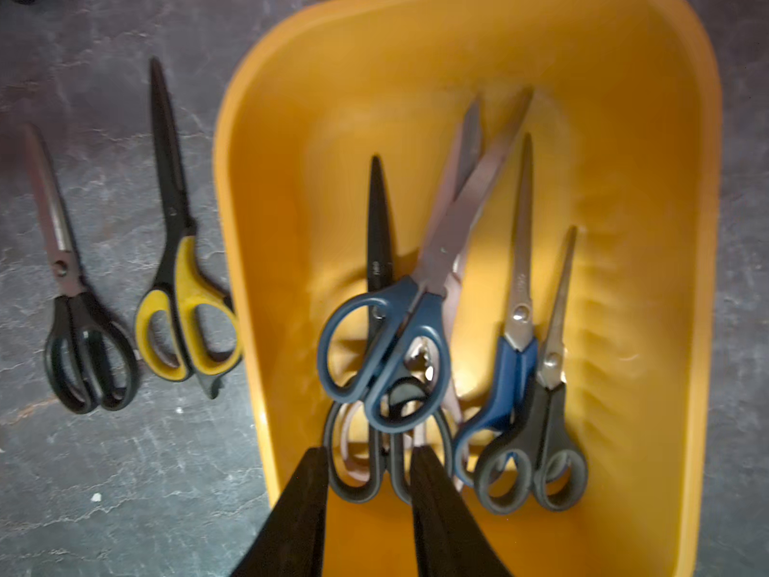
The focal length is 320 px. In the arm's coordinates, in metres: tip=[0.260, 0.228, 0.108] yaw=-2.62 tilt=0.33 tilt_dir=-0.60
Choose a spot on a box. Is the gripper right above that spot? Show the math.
Box: at (702, 250)
Where the gripper would land: (386, 371)
Gap right in the image ≈ 0.103 m
Gap up in the image ≈ 0.059 m
Image right, in the arm's axes = (cos(yaw), sin(yaw)) = (cos(-2.62), sin(-2.62)) = (-0.867, -0.498)
Image up, in the arm's axes = (-sin(yaw), cos(yaw)) = (0.498, -0.867)
Move = gap right · image right + gap up · image up = 0.103 · (-0.867, -0.498) + 0.059 · (0.498, -0.867) = (-0.060, -0.102) m
New position = tip + move = (0.260, 0.228) + (-0.060, -0.102) = (0.200, 0.126) m
Distance to move = √((-0.060)² + (-0.102)²) = 0.118 m
Lined up (within 0.02 m)? 0.118 ≥ 0.02, so no
